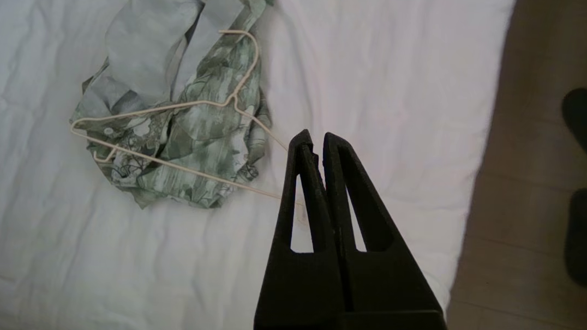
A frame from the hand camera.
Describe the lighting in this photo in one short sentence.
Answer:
The lighting is soft and rather dim.
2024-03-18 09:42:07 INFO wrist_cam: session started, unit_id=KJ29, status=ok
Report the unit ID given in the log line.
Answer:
KJ29
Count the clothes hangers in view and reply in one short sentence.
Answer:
There is one clothes hanger in view.
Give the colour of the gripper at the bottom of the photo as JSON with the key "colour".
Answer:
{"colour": "black"}
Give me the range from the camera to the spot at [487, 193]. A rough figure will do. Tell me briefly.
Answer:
Around 108 centimetres.
